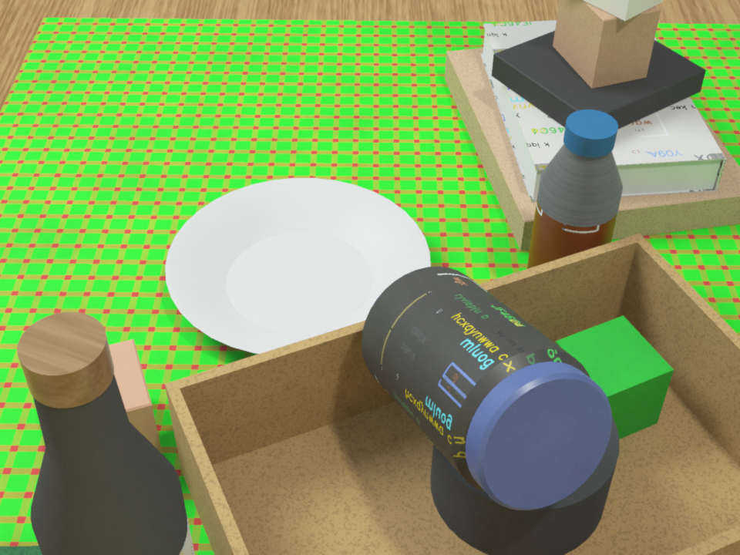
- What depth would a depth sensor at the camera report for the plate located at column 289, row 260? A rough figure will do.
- around 73 cm
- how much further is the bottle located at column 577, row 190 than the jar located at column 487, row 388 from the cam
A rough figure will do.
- around 16 cm
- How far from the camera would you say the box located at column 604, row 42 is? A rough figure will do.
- around 73 cm
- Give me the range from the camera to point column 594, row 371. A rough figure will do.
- around 59 cm
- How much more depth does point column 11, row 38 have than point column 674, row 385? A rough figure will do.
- around 174 cm
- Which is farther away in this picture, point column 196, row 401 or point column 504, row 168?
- point column 504, row 168
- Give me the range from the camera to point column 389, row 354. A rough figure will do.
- around 52 cm
